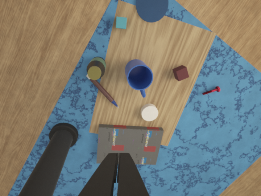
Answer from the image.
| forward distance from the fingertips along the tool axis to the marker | 0.346 metres. |
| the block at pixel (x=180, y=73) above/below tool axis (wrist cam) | 0.034 metres up. |
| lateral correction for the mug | 0.040 metres right. |
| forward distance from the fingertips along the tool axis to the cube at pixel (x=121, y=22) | 0.318 metres. |
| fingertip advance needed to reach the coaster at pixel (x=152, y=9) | 0.345 metres. |
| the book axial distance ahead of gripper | 0.369 metres. |
